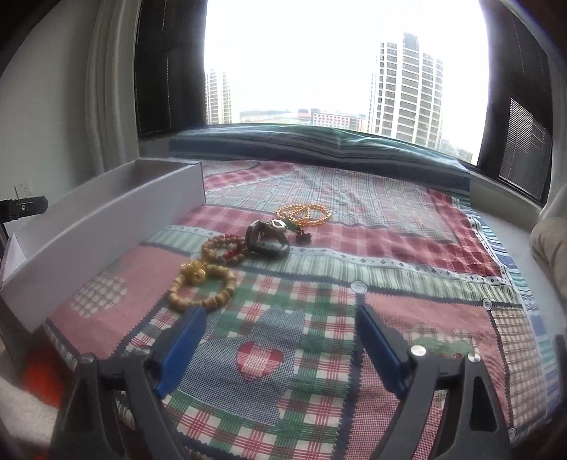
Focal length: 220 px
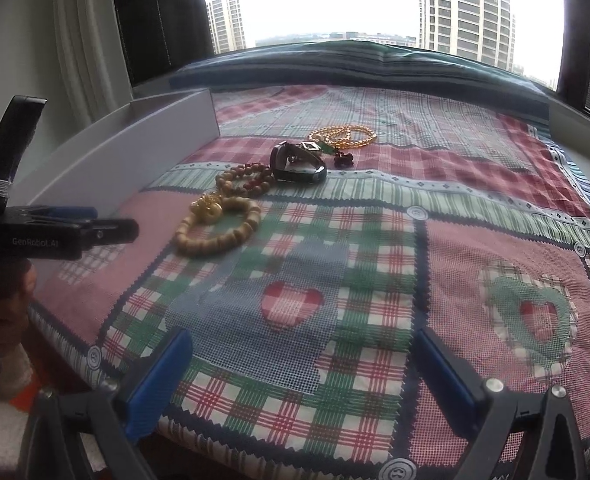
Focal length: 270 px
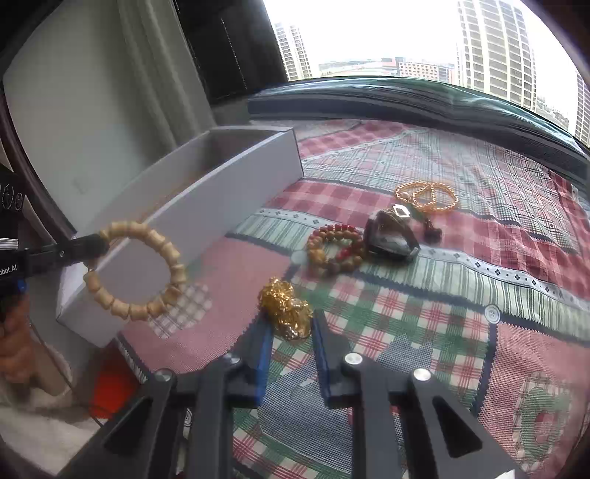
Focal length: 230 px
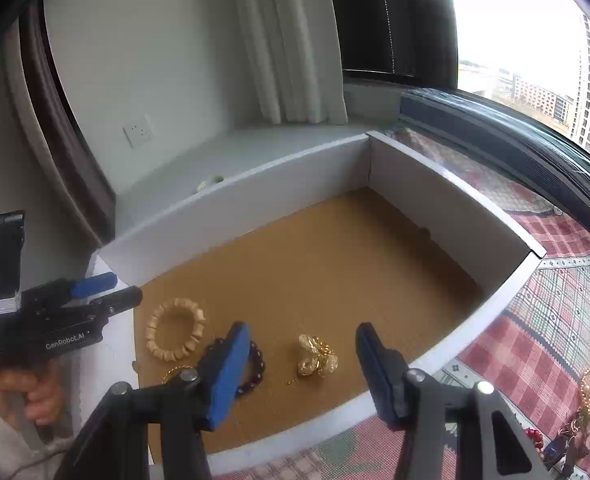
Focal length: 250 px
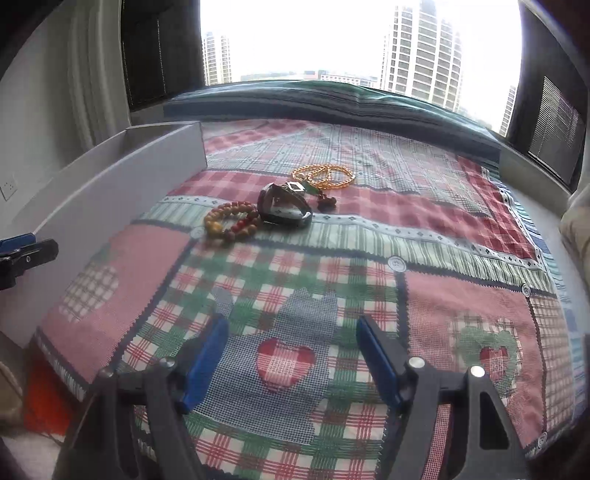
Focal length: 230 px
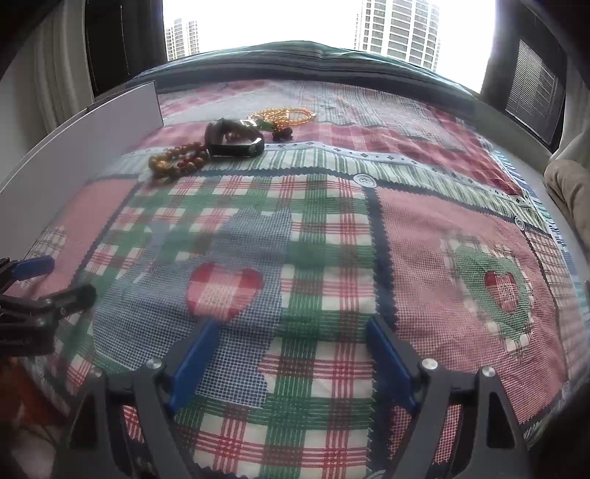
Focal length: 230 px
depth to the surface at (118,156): 10 in.
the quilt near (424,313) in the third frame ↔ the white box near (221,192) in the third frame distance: 12 in.
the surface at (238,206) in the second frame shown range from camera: 11 in.
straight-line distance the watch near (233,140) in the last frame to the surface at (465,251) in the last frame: 11 in.
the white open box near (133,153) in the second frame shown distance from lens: 13 in.
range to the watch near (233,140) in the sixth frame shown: 10 in.
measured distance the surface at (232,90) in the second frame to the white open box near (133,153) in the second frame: 20 in.
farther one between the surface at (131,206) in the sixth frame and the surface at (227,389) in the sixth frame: The surface at (131,206) in the sixth frame.
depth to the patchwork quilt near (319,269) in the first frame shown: 12 in.
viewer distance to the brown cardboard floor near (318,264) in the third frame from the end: 12 in.
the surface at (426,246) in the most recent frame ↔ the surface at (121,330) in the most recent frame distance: 9 in.
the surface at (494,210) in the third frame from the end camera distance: 8 in.
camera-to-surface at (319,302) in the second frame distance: 8 in.
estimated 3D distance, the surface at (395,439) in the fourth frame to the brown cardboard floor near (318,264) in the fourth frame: 9 in.
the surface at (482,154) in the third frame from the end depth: 16 in.
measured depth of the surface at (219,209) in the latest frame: 7 in.
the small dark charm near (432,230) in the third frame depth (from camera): 10 in.
